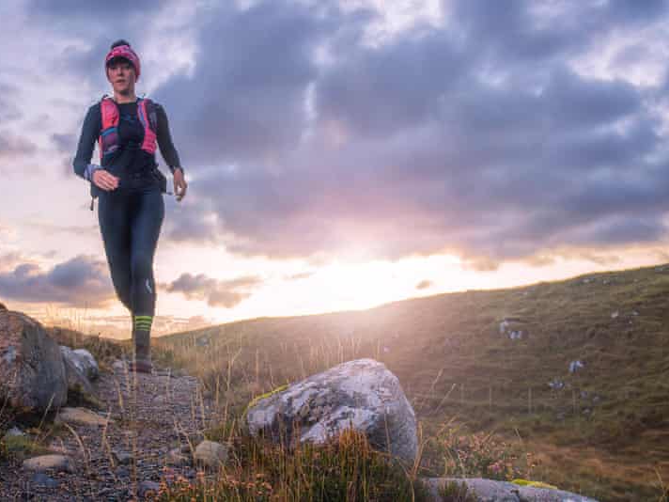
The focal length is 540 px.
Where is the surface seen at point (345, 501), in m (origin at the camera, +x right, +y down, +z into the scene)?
(0.07, 1.78, 3.87)

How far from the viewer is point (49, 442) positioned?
17.8 ft

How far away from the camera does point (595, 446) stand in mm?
33847

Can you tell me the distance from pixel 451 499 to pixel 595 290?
61.9 metres

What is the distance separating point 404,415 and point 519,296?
60.5m

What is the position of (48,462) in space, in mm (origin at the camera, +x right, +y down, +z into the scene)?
(-2455, 1818, 4533)

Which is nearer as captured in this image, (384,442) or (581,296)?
(384,442)

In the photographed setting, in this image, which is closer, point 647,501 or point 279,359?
point 279,359

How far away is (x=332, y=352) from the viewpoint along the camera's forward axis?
402 inches

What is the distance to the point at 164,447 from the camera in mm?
5416

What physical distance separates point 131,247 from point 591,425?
36511 millimetres

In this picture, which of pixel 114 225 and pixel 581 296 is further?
pixel 581 296

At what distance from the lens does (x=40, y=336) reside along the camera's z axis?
6323mm

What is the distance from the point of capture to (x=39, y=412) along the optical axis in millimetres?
6030

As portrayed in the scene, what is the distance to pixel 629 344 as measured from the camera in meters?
46.6

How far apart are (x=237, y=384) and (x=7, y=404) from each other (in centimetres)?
484

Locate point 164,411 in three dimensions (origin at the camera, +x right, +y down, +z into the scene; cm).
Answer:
(-228, 215, 717)

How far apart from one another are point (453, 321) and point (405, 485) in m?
53.4

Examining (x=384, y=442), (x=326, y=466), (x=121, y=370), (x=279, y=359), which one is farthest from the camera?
(x=279, y=359)

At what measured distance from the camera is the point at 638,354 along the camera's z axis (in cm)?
4497

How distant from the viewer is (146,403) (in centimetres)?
748

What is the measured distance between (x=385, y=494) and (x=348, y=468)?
33 centimetres

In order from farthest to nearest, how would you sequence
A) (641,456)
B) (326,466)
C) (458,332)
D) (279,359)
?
1. (458,332)
2. (641,456)
3. (279,359)
4. (326,466)
